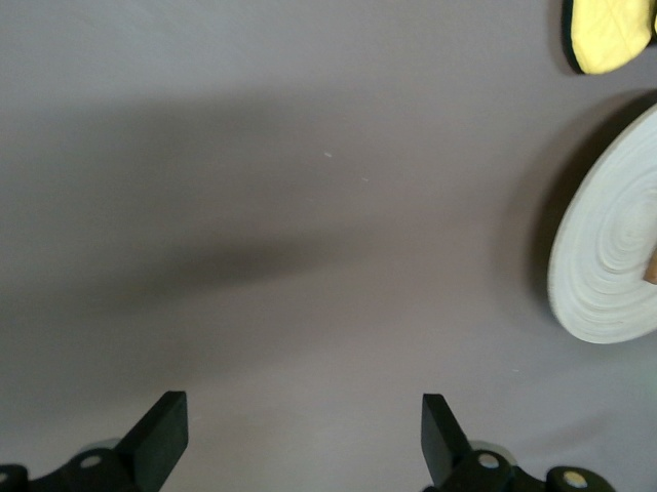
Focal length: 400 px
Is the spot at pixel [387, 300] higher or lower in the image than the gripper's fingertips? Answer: higher
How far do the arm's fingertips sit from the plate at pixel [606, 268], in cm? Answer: 43.3 cm
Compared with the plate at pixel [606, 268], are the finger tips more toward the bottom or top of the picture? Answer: bottom
